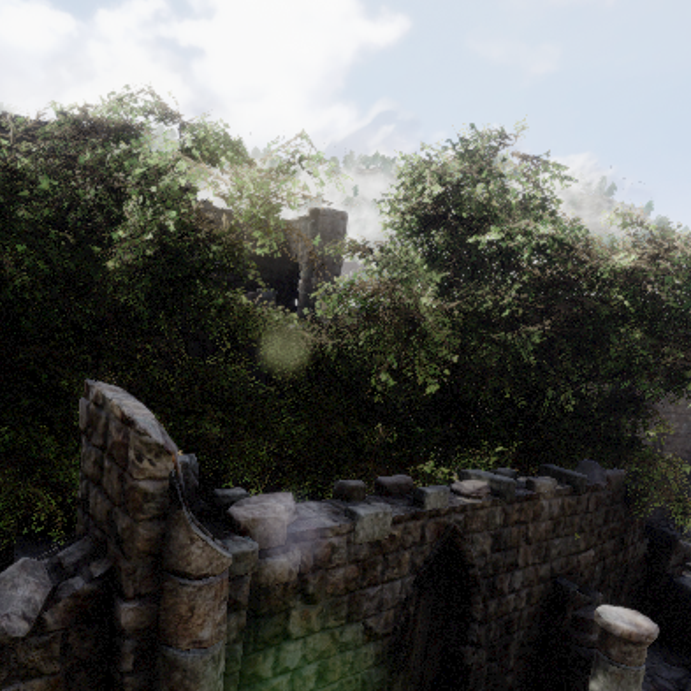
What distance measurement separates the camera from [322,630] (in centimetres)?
637

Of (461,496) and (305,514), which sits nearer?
(305,514)

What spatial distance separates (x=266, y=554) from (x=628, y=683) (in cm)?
430

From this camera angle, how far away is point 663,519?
122 feet

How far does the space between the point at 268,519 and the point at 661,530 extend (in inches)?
497

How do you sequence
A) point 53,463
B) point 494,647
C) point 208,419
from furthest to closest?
point 208,419 → point 494,647 → point 53,463

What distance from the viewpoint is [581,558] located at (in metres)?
11.1

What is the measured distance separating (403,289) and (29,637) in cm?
900

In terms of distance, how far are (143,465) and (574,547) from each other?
9477 mm

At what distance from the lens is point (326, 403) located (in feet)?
43.5

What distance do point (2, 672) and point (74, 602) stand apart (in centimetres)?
73

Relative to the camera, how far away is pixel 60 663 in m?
4.20

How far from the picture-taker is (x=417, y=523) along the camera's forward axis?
742cm

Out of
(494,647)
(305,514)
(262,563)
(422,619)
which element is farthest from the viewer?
(494,647)

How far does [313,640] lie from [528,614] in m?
5.44

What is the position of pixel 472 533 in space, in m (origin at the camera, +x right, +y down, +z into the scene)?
(1.90, 2.90, 8.42)

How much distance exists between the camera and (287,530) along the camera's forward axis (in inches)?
232

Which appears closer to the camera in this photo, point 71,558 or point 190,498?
point 71,558

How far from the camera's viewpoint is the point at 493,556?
8899mm

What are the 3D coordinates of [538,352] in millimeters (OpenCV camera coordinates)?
(4031, 274, 12501)

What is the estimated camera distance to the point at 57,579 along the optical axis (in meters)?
4.40

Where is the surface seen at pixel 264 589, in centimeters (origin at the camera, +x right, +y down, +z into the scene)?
(-87, 264, 567)

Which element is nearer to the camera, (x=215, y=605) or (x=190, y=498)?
(x=215, y=605)
